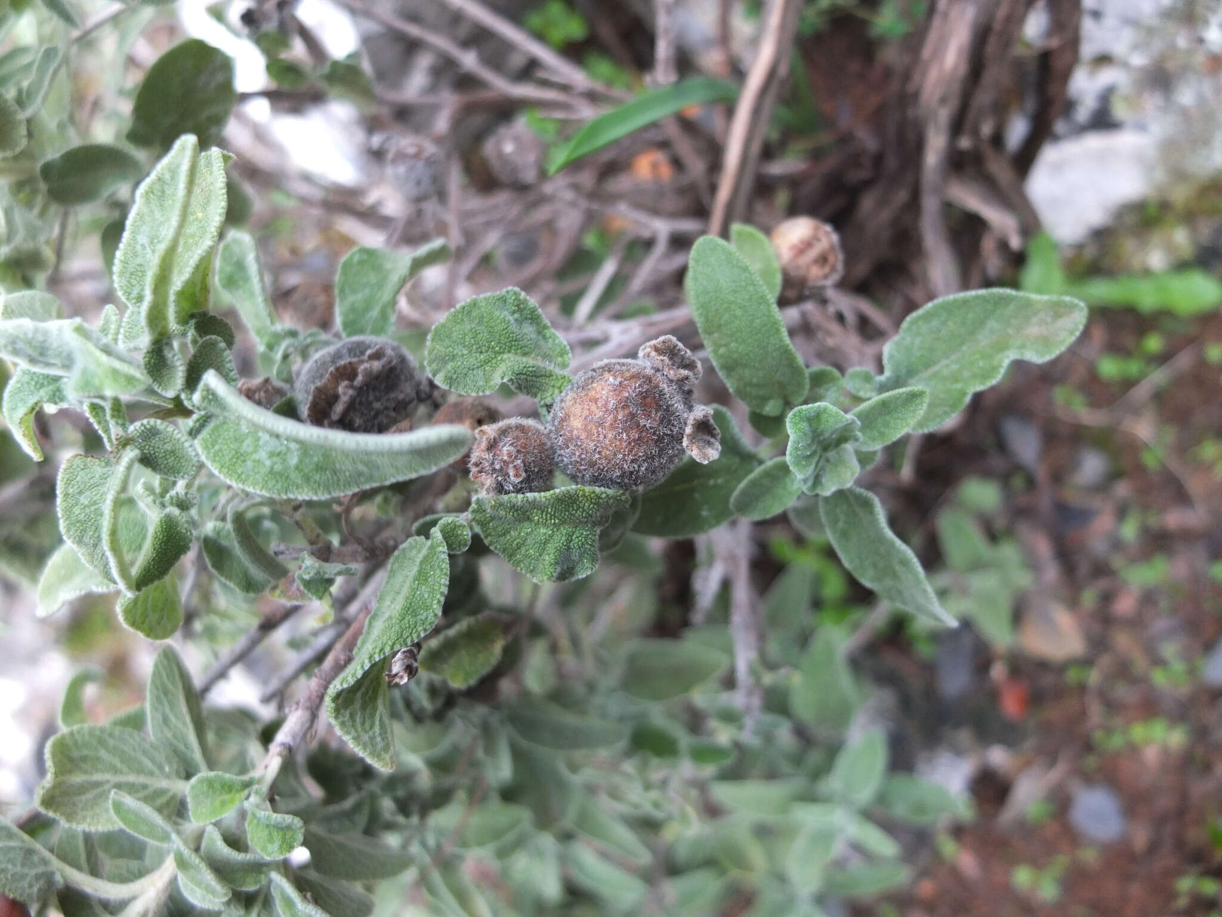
- the dried seed capsule at 632,419 width (mm): 18
- true length of the round fuzzy seed head at 360,387 (mm): 20
- the dried seed capsule at 632,419 observed depth (mm): 162
- 3D dist the round fuzzy seed head at 360,387 to the silvery green leaf at 311,450 (mm): 27
- nearest pick (the silvery green leaf at 311,450, the round fuzzy seed head at 360,387): silvery green leaf
